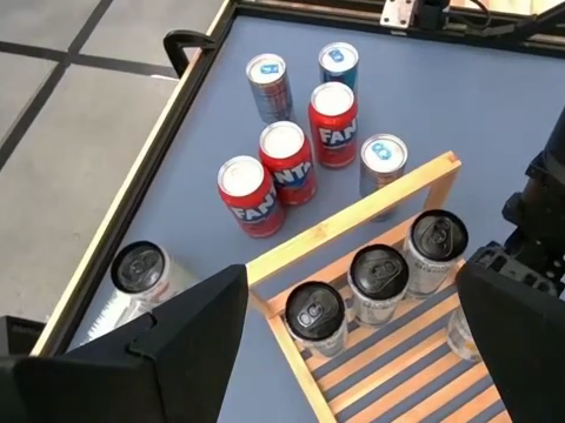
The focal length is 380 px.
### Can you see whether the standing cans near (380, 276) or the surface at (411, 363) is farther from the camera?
the surface at (411, 363)

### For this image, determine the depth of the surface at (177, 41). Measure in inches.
26.7in

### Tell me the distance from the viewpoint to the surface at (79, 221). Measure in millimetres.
1478mm

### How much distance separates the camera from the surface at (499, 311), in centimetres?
8.2cm

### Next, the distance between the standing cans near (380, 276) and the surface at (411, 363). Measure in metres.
0.163m

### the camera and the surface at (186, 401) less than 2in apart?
no

